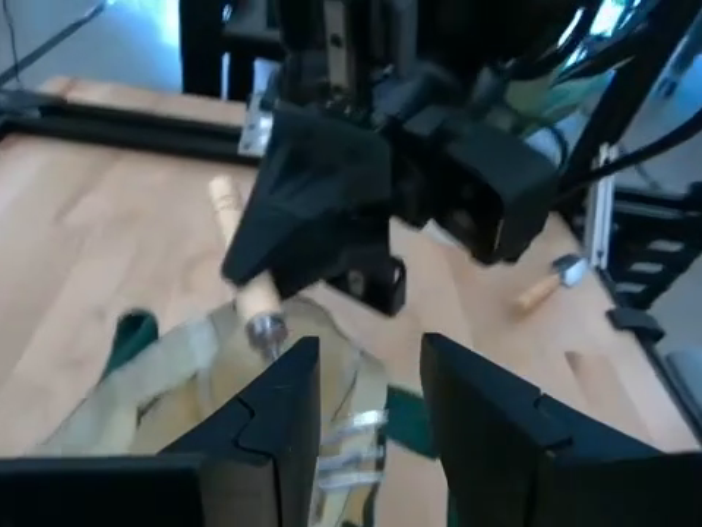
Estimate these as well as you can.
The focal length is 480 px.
[request] Given the gripper's current pointing direction, how far ahead of the fingertips is the wooden handle at <255, 297> in centimetres? A rough figure will do.
[reply] 7
[request] In this wrist-cam shot, is the wooden handle at <255, 297> right of the fingers?
[reply] no
